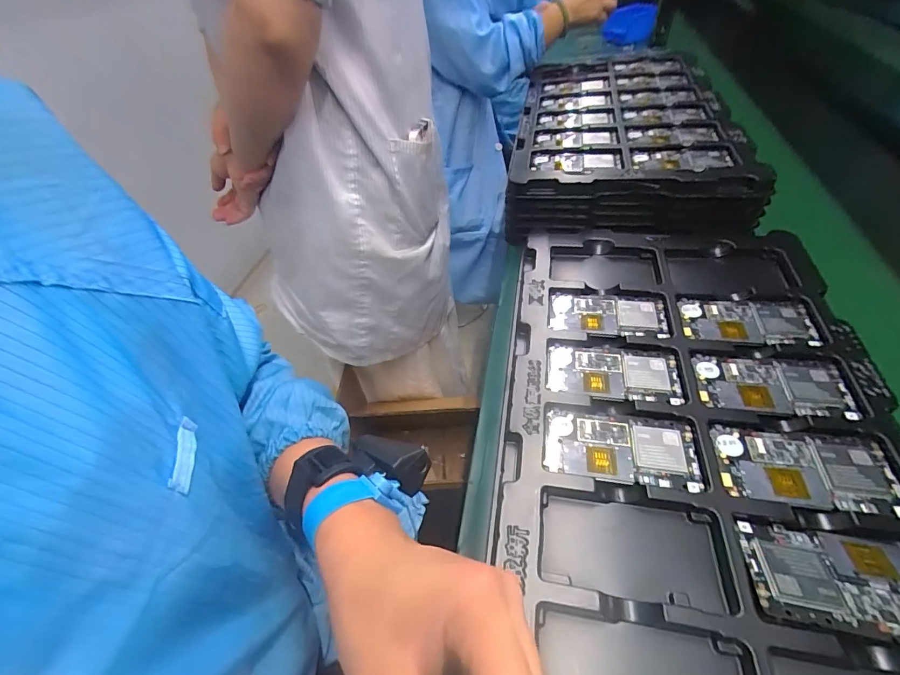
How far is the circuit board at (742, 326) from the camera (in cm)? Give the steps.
Edges: (680, 321), (816, 326)
Physical size ~ 14.7 cm
Size in the image = sqrt((816 - 680)**2 + (326 - 321)**2) = 136 px
Focal length ~ 410 px
Depth = focal length * physical size / size in the image = 410 * 14.7 / 136 = 44.3 cm
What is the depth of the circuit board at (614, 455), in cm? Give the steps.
Edges: (544, 440), (699, 460)
Physical size ~ 13.7 cm
Size in the image = sqrt((699 - 544)**2 + (460 - 440)**2) = 156 px
Depth = focal length * physical size / size in the image = 410 * 13.7 / 156 = 36.0 cm
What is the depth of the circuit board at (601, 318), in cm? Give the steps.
Edges: (548, 311), (666, 319)
Physical size ~ 13.6 cm
Size in the image = sqrt((666 - 548)**2 + (319 - 311)**2) = 118 px
Depth = focal length * physical size / size in the image = 410 * 13.6 / 118 = 47.3 cm
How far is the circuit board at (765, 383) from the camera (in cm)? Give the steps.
Edges: (696, 381), (850, 392)
Physical size ~ 14.6 cm
Size in the image = sqrt((850 - 696)**2 + (392 - 381)**2) = 154 px
Depth = focal length * physical size / size in the image = 410 * 14.6 / 154 = 38.9 cm
